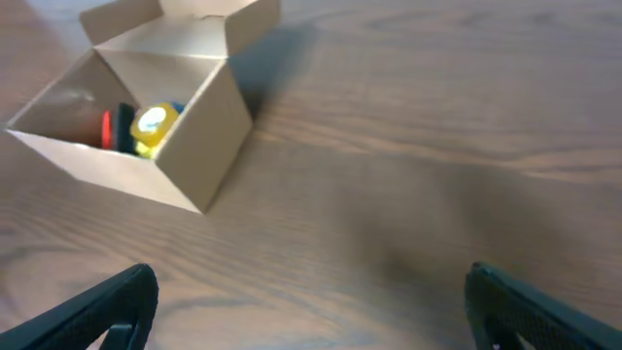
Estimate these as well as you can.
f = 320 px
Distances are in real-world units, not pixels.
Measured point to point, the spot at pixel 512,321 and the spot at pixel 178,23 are 18.1in apart.
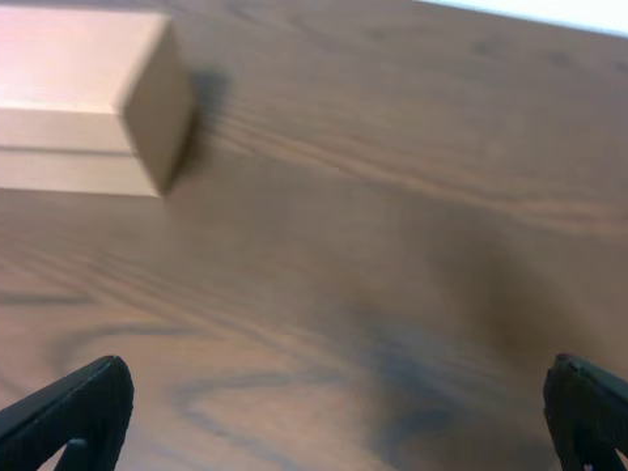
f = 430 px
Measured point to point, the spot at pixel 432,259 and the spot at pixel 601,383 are 10.9in apart.
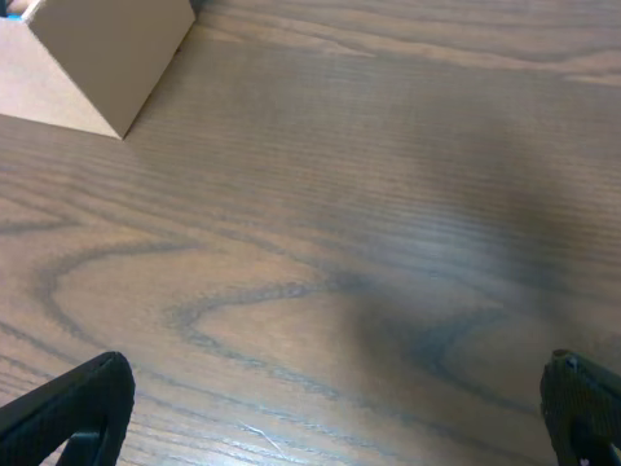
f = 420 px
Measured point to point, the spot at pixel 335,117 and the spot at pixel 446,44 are 4.3in apart.
